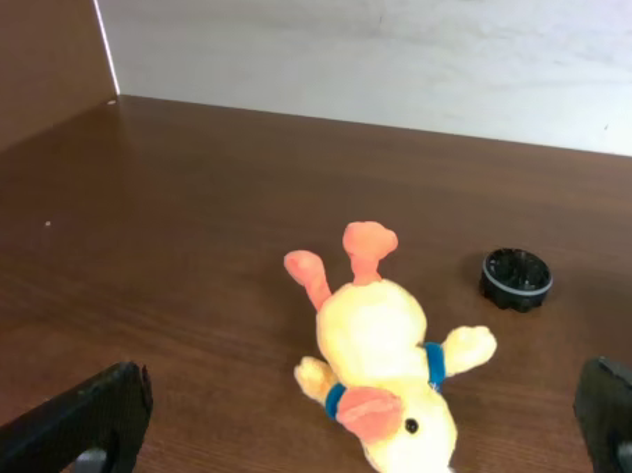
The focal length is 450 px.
If a depth image from this camera shows near things brighter, would the small black round cap at x=518, y=280 appear brighter than the yellow plush duck?
1: no
2: yes
=> 1
If the small black round cap at x=518, y=280 is pushed straight away from the yellow plush duck, which way does the small black round cap at x=518, y=280 slide in the image, left or right?
1: right
2: left
=> 1
If image x increased to the left instead, would the x of the small black round cap at x=518, y=280 minus the x of the yellow plush duck be negative or positive?
1: positive
2: negative
=> 2
Reading the picture downward from its upper edge, which comes last, the yellow plush duck or the small black round cap at x=518, y=280?
1: the yellow plush duck
2: the small black round cap
=> 1
